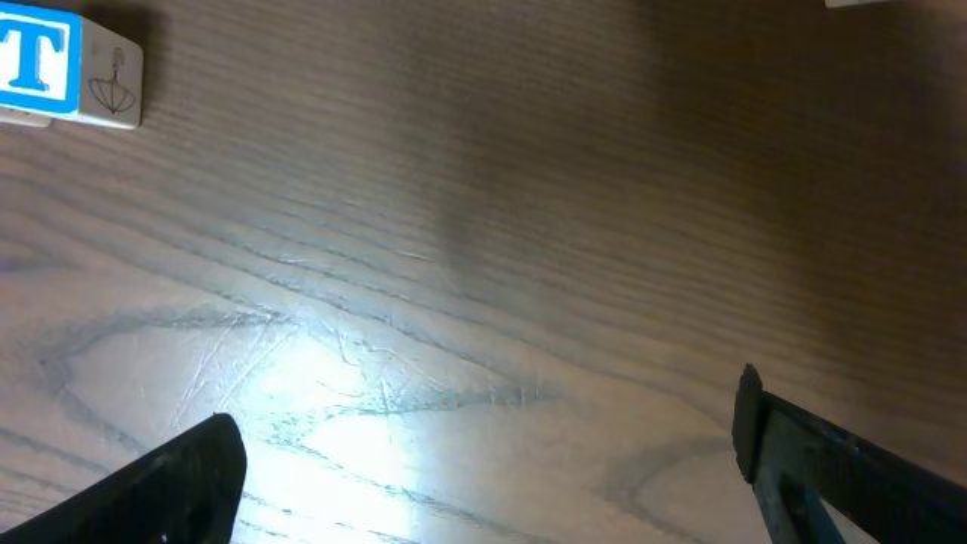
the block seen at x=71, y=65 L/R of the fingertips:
left
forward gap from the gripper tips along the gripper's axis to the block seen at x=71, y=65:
8.7 centimetres
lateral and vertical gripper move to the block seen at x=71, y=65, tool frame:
12.4 centimetres to the left; 6.6 centimetres up
